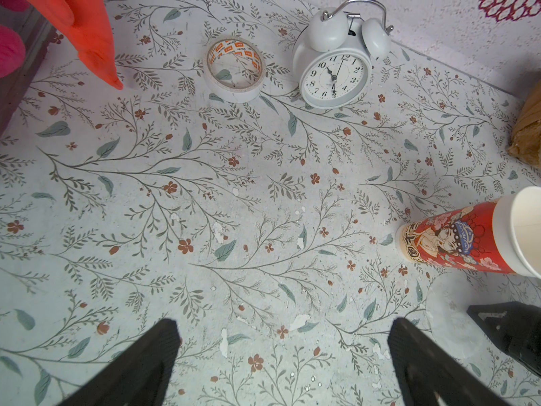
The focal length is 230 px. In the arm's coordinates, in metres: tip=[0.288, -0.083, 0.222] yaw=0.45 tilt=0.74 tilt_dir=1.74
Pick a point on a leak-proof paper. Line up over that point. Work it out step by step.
Leak-proof paper: pixel (450, 316)
Spot straight below the gripper: (248, 281)
Offset right in the picture ~ 0.317 m
Offset up in the picture ~ -0.056 m
Picture right, in the arm's axes = (cos(yaw), sin(yaw)) = (cos(0.45), sin(0.45)) = (0.900, 0.435)
Picture up, in the arm's axes = (-sin(yaw), cos(yaw)) = (-0.435, 0.900)
Move = offset right * picture right + offset up * picture up = 0.317 * (0.900, 0.435) + (-0.056) * (-0.435, 0.900) = (0.310, 0.087) m
Target = tip + move = (0.288, -0.083) + (0.310, 0.087) = (0.598, 0.004) m
Distance to move = sqrt(0.310**2 + 0.087**2) = 0.322 m
Lined up before moving (within 0.02 m)? 0.322 >= 0.02, so no
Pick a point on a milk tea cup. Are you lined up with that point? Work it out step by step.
Milk tea cup: pixel (472, 243)
Spot straight below the gripper: (248, 281)
Offset right in the picture ~ 0.227 m
Offset up in the picture ~ 0.042 m
Picture right, in the arm's axes = (cos(yaw), sin(yaw)) = (cos(0.45), sin(0.45)) = (0.900, 0.435)
Picture up, in the arm's axes = (-sin(yaw), cos(yaw)) = (-0.435, 0.900)
Move = offset right * picture right + offset up * picture up = 0.227 * (0.900, 0.435) + 0.042 * (-0.435, 0.900) = (0.186, 0.137) m
Target = tip + move = (0.288, -0.083) + (0.186, 0.137) = (0.474, 0.054) m
Distance to move = sqrt(0.186**2 + 0.137**2) = 0.231 m
Lined up (within 0.02 m)? 0.231 >= 0.02, so no
